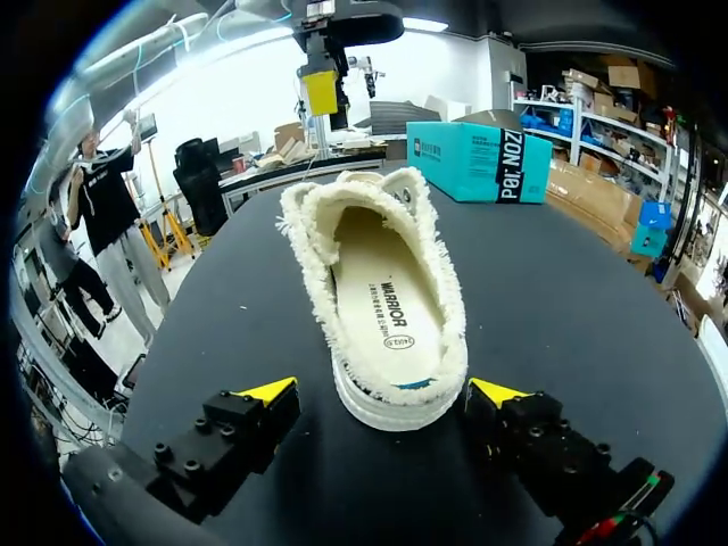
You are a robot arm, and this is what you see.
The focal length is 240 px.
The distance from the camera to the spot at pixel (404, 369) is 9.5 cm.
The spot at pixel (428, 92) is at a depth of 232.4 cm.
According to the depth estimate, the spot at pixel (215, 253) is 31.1 cm from the camera.
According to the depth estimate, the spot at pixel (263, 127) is 230.7 cm from the camera.
